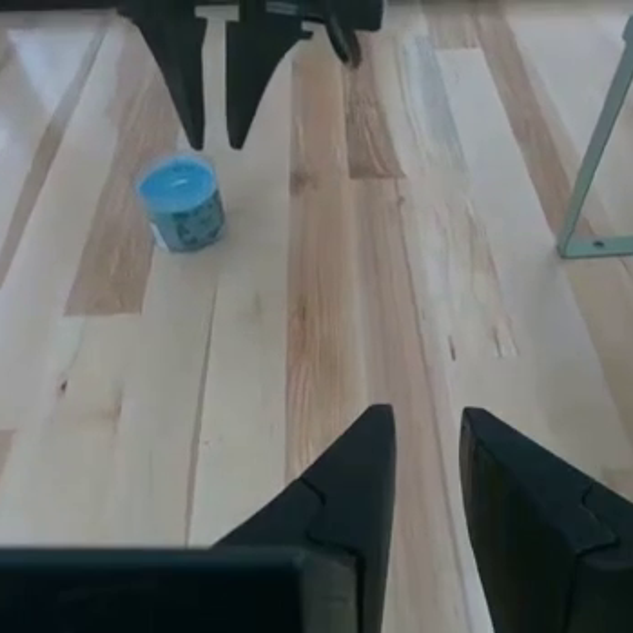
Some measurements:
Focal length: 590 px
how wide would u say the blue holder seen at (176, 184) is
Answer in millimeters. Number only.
42

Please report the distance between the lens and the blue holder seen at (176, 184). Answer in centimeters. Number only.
36.4

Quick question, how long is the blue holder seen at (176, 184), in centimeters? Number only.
5.9

